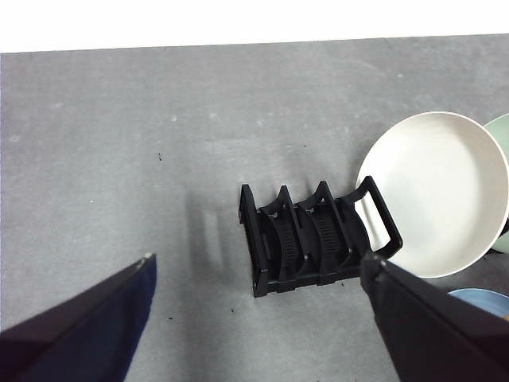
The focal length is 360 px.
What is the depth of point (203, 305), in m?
0.445
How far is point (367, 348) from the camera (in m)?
0.435
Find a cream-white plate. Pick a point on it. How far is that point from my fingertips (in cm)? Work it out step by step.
Where the fingertips would meet: pixel (260, 264), depth: about 13.3 cm
Cream-white plate: pixel (433, 195), depth: about 45.2 cm
Forward = object depth - fingertip depth = 45.2 - 13.3 = 31.9 cm
Right of the fingertips: about 21.6 cm
Down from the fingertips: about -2.2 cm
Distance = sqrt(forward^2 + right^2 + down^2) = sqrt(31.9^2 + 21.6^2 + (-2.2)^2) = 38.6 cm
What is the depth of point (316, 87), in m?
0.711
